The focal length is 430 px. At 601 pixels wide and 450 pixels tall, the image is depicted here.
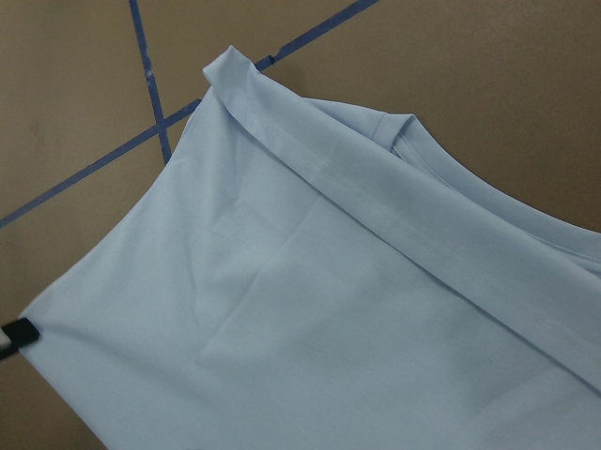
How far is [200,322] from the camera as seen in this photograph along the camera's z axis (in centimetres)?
34.8

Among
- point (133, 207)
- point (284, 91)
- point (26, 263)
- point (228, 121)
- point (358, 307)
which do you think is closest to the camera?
point (358, 307)

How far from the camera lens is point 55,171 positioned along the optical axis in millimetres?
470

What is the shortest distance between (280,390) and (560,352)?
0.183m

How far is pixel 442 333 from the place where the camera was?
0.277 metres

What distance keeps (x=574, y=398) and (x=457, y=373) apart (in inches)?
2.47

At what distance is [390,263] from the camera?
29.5 cm

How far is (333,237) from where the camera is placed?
0.313 metres

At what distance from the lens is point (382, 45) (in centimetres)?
31.9

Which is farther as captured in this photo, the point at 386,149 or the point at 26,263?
the point at 26,263

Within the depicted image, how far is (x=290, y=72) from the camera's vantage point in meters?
0.350

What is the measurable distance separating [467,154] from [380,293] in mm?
108

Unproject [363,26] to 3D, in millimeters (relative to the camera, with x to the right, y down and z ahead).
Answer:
(47, -149, 328)

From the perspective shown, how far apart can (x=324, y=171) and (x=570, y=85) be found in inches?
6.42

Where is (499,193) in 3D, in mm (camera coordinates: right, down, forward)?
(123, -19, 271)

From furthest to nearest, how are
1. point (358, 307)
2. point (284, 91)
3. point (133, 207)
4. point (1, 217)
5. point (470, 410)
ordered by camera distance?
1. point (1, 217)
2. point (133, 207)
3. point (284, 91)
4. point (358, 307)
5. point (470, 410)

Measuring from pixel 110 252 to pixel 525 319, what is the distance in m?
0.344

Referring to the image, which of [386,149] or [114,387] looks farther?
[114,387]

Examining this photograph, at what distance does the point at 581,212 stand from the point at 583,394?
0.337ft

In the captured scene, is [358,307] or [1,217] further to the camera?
[1,217]

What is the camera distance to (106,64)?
45.6 centimetres

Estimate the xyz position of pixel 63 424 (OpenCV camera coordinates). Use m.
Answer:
(-0.229, 0.193, 0.415)

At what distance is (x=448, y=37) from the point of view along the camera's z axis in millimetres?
298
